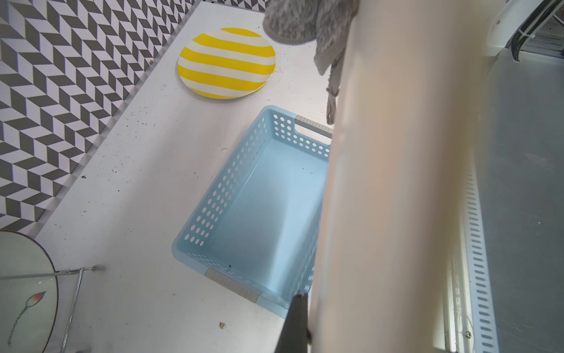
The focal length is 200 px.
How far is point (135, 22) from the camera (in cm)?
48.0
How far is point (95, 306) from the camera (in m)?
0.33
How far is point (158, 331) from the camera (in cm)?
32.3
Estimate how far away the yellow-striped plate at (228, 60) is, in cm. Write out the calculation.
Physical size ≈ 26.1 cm
Edges: (177, 63), (275, 63)
Size in pixels = 275 − 177 = 98 px
Depth = focal length × physical size / size in pixels = 200 × 26.1 / 98 = 53.3 cm
